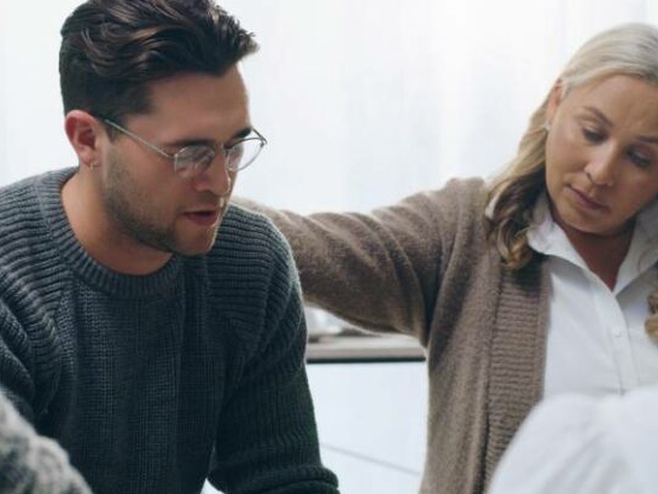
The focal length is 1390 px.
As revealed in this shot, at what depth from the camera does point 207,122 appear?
1.65 metres

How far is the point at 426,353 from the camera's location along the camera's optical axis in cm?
199

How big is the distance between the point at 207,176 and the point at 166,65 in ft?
0.46

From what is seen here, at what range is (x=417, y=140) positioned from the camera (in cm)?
247

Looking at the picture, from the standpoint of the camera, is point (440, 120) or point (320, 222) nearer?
point (320, 222)

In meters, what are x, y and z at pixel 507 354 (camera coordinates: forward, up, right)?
(1.88, -0.14, 0.24)

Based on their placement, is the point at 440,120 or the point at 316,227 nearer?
the point at 316,227

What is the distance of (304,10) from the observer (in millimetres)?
2436

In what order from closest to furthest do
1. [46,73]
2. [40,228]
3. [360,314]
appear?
1. [40,228]
2. [360,314]
3. [46,73]

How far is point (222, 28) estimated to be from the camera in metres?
1.66

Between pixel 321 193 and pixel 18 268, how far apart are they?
0.94 meters

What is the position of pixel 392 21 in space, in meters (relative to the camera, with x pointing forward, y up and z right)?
(2.44, 0.40, 0.11)

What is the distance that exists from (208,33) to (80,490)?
2.41 ft

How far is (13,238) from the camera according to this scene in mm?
1627

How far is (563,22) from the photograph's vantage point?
8.15ft

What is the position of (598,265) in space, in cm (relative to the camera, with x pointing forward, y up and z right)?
(194, -3, 38)

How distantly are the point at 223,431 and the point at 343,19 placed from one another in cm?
93

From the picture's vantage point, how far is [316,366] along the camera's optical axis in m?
2.49

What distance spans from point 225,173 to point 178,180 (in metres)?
0.06

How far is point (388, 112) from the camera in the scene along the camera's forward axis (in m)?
2.46

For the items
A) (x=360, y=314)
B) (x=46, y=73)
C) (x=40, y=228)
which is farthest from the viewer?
(x=46, y=73)

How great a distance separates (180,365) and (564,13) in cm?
114

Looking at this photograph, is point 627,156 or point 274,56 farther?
point 274,56
